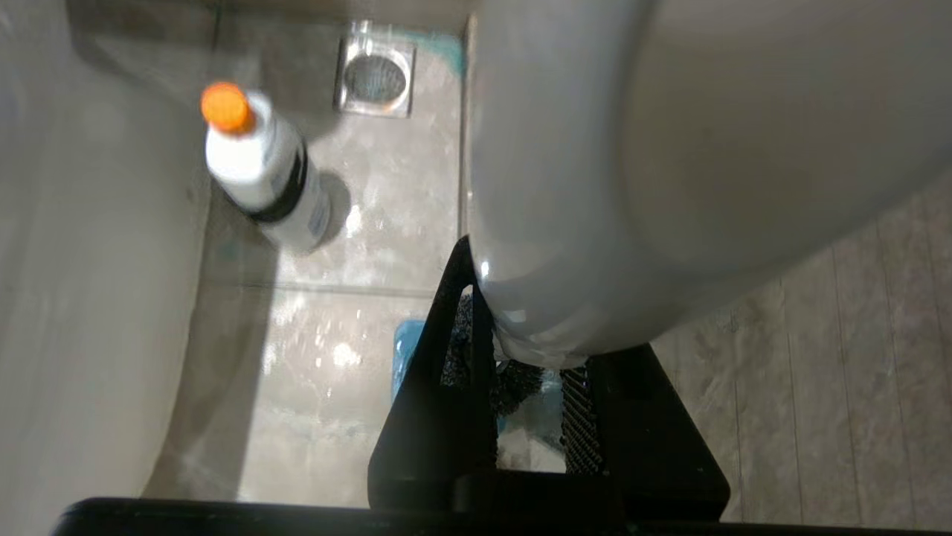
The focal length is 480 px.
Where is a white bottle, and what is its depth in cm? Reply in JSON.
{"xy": [256, 147], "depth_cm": 35.8}
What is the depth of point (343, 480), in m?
0.549
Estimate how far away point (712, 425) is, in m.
0.594
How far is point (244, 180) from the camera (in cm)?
36.7
